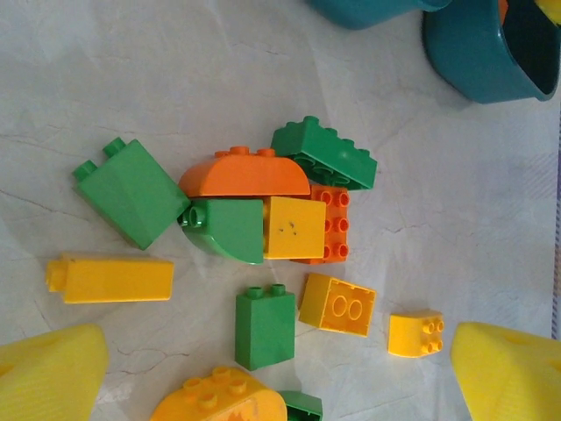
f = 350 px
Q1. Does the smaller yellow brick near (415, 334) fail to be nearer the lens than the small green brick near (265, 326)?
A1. yes

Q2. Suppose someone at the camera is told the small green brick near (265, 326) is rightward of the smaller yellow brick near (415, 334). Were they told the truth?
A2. no

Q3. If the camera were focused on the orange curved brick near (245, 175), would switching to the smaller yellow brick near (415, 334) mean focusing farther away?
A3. yes

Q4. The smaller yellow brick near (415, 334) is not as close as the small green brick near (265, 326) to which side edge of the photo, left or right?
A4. left

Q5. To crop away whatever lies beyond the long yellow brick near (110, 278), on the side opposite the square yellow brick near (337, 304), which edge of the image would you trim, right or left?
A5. left

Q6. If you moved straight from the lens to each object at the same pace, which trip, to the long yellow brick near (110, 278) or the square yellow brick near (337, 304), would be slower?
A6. the square yellow brick

